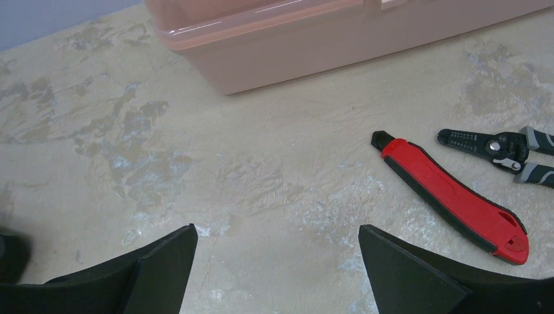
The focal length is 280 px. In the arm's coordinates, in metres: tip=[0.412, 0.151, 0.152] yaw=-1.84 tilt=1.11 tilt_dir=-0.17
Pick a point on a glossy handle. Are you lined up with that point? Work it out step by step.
Glossy handle: pixel (539, 140)
Spot straight below the gripper: (304, 248)
Error right in the picture ≈ 0.224 m
Error up in the picture ≈ 0.090 m
Picture right, in the arm's axes = (cos(yaw), sin(yaw)) = (cos(-1.84), sin(-1.84)) = (-0.266, -0.964)
Picture up, in the arm's axes = (-sin(yaw), cos(yaw)) = (0.964, -0.266)
Move = error right · picture right + error up · picture up = 0.224 · (-0.266, -0.964) + 0.090 · (0.964, -0.266) = (0.027, -0.240) m
Target = tip + move = (0.412, 0.151) + (0.027, -0.240) = (0.439, -0.089) m
Length of the move = √(0.027² + (-0.240)²) = 0.242 m
Lined up (within 0.02 m)? 0.242 ≥ 0.02, so no
